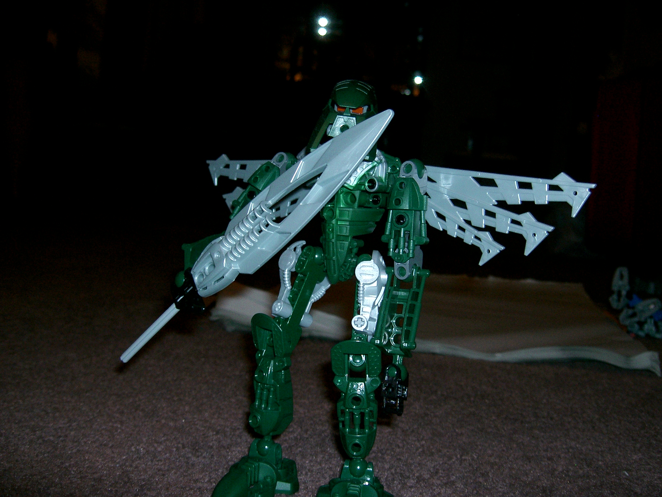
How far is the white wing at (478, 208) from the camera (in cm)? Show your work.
Endpoints: (426, 177), (595, 186)
Real size ≈ 8.8 cm
Size in pixels = √((595 - 426)² + (186 - 177)²) = 169 px
Focal length ≈ 750 px
Depth = focal length · real size / size in pixels = 750 · 8.8 / 169 = 39.1 cm
